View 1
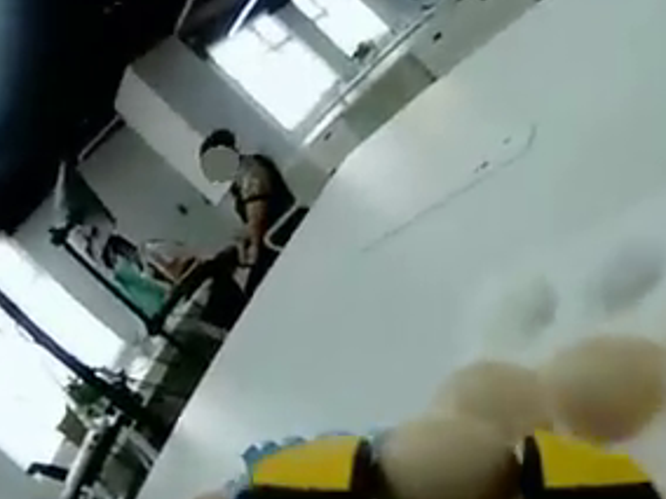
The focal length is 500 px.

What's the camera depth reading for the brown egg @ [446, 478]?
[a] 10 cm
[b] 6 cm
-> [a] 10 cm
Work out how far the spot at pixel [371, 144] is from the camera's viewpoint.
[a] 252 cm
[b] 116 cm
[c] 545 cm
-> [b] 116 cm
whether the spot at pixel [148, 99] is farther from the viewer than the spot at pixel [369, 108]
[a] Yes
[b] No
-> [a] Yes
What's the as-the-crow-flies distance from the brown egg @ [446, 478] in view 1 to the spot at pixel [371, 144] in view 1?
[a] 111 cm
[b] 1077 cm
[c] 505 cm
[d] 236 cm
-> [a] 111 cm
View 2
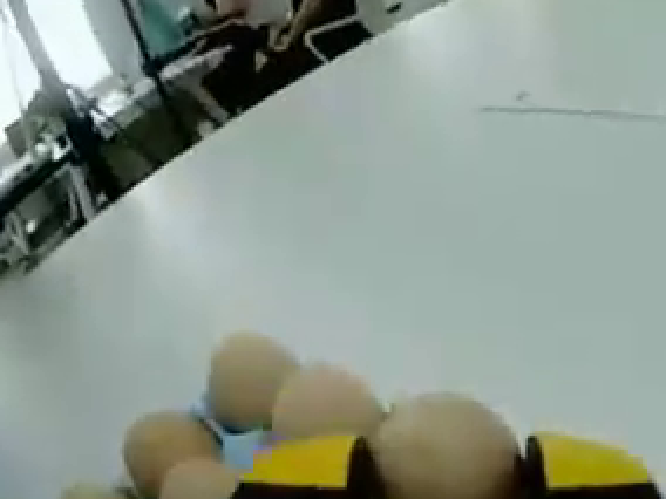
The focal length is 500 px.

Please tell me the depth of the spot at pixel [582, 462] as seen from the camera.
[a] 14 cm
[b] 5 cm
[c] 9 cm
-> [c] 9 cm
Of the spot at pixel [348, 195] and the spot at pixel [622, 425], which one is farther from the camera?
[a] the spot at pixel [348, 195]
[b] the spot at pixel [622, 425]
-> [a] the spot at pixel [348, 195]
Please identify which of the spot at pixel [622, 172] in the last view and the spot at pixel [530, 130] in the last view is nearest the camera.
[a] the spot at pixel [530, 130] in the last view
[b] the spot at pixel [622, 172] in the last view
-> [b] the spot at pixel [622, 172] in the last view
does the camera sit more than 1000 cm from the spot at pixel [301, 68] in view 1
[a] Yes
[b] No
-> [b] No
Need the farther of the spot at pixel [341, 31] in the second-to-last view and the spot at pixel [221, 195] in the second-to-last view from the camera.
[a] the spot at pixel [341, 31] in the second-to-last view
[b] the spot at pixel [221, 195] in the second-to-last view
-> [a] the spot at pixel [341, 31] in the second-to-last view
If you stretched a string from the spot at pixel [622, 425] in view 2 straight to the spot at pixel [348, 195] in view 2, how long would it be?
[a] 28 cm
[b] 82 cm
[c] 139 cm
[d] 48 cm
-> [a] 28 cm
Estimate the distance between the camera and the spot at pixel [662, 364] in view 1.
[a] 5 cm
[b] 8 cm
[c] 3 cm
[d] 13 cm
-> [d] 13 cm
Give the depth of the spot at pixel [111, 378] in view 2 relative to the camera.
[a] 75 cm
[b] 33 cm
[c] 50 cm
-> [b] 33 cm
